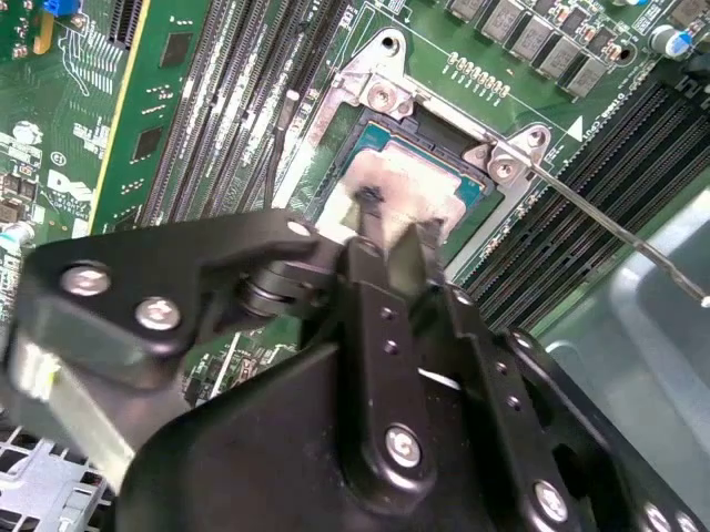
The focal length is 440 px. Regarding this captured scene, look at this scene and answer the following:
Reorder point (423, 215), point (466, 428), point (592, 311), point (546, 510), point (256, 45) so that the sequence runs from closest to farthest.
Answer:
point (546, 510), point (466, 428), point (256, 45), point (423, 215), point (592, 311)

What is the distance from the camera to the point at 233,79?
0.133 meters

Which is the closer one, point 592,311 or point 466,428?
point 466,428

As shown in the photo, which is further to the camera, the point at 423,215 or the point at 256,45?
the point at 423,215

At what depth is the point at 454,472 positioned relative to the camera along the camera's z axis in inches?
2.87

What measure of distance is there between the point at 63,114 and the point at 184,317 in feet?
0.381

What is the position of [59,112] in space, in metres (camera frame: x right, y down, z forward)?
(-0.097, -0.050, 0.144)

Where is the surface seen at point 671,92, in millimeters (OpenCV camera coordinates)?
(96, -52, 131)

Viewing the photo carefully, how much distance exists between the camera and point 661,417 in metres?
0.135

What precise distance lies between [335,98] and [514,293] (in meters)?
0.103

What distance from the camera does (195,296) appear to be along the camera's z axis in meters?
0.075

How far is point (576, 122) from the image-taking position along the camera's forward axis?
140 mm

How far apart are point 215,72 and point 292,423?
0.360ft

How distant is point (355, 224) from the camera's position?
155mm

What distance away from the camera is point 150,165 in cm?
14.1

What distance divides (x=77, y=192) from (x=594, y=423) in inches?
7.00

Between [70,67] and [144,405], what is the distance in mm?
123

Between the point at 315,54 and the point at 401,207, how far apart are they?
5.5 centimetres

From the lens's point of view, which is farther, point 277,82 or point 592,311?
point 592,311

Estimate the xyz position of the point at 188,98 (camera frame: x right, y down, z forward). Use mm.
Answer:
(-51, -51, 135)

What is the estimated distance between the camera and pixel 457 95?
0.136m

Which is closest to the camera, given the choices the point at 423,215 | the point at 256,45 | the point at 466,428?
the point at 466,428

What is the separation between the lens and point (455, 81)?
134mm
